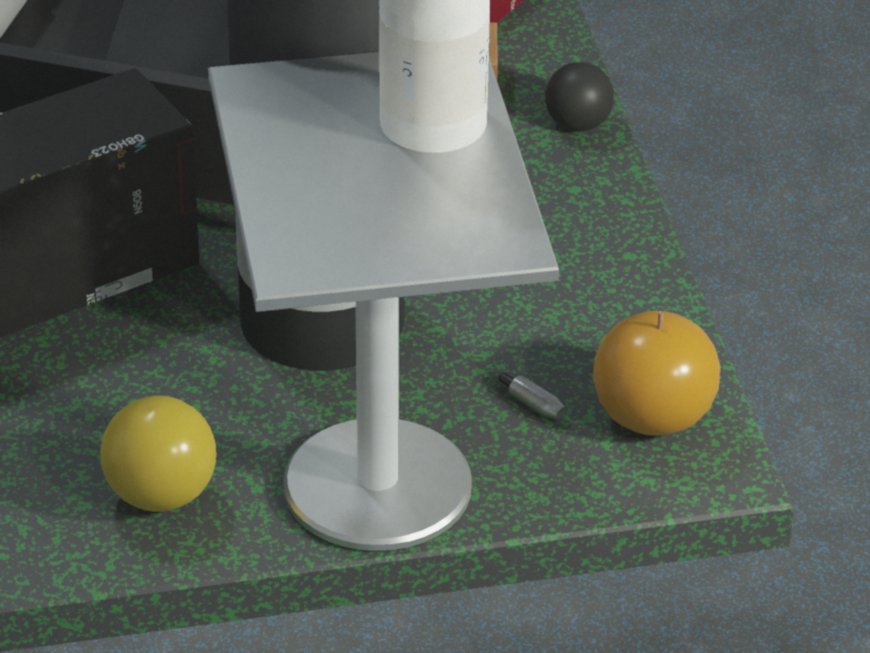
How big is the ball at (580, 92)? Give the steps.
Actual span ~ 3.9 cm
Opposite edges: (568, 129), (590, 64)
Span in the image = sqrt((590 - 568)**2 + (129 - 64)**2) = 69 px
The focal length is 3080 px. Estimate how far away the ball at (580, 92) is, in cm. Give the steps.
Distance = focal length * actual span / span in the image = 3080 * 3.9 / 69 = 174.1 cm
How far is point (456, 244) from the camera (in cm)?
136.8
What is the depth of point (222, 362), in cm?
161.7
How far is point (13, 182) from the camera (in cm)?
158.1
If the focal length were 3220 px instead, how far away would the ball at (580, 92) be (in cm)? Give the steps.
Distance = focal length * actual span / span in the image = 3220 * 3.9 / 69 = 182.0 cm
